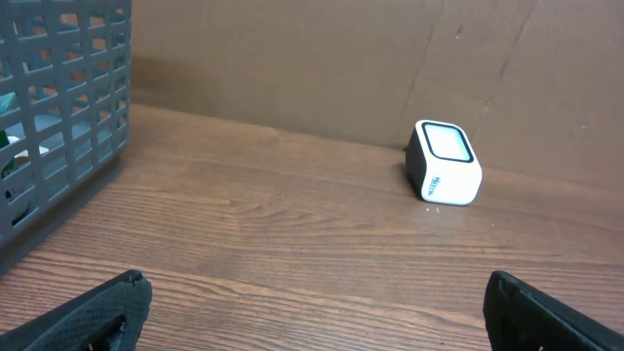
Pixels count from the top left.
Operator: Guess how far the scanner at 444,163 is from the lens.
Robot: 461 mm
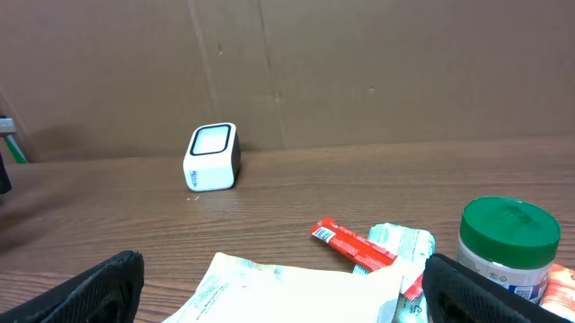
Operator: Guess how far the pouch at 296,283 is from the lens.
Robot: 271 mm
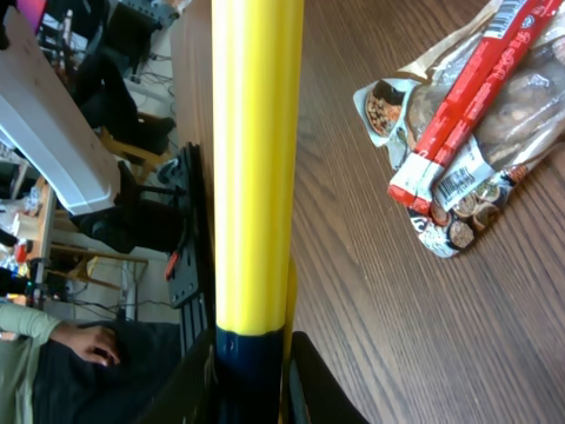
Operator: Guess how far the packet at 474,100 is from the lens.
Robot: 242 mm
